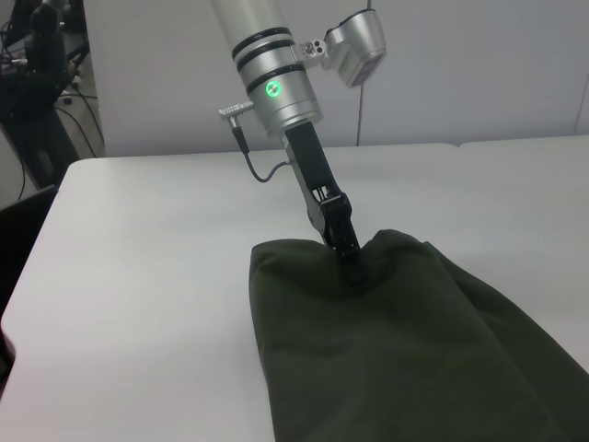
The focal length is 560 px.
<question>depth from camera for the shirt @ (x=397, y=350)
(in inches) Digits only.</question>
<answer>17.9</answer>
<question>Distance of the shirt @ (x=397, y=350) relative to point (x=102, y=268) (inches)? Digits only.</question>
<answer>12.0</answer>
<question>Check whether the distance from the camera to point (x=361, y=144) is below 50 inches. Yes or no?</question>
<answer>Yes</answer>
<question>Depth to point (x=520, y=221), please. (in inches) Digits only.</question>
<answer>26.7</answer>
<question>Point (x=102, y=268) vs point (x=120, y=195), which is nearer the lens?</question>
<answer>point (x=102, y=268)</answer>
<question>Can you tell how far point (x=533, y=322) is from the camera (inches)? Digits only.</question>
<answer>19.5</answer>
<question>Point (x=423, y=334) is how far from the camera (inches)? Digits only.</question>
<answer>18.7</answer>
